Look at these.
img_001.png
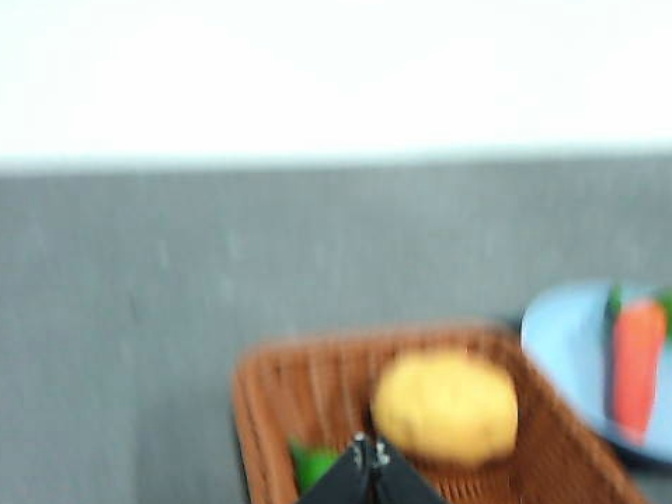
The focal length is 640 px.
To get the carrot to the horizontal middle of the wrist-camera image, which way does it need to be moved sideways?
left
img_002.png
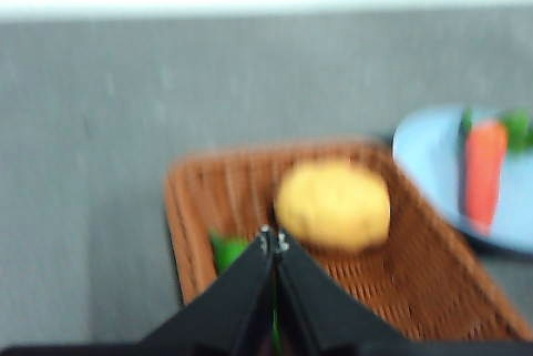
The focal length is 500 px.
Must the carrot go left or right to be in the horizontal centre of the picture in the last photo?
left
